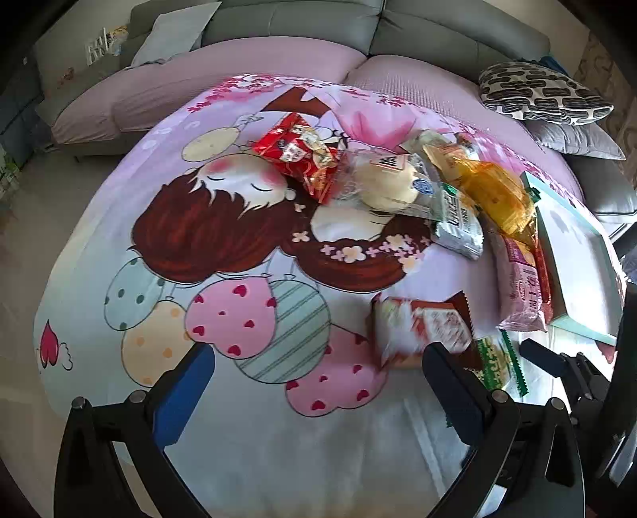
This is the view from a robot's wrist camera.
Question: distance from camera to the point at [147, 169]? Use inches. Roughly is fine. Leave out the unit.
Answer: 8

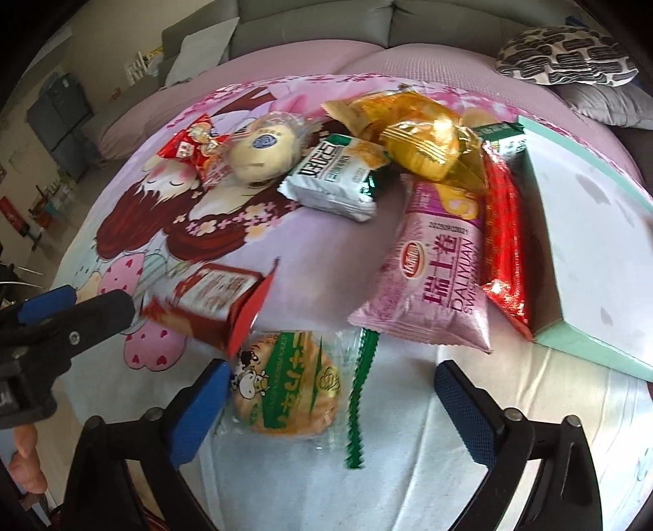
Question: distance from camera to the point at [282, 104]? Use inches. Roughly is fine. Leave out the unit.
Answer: 10

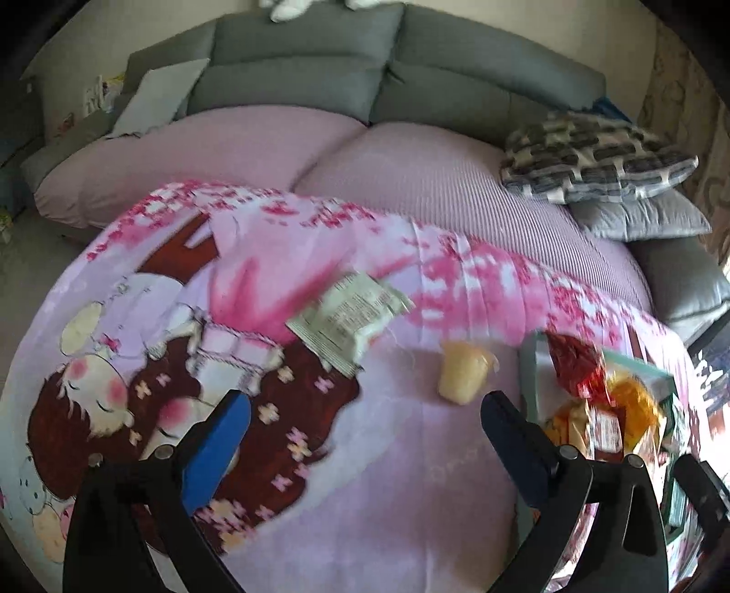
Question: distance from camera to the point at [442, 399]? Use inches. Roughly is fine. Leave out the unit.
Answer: 8

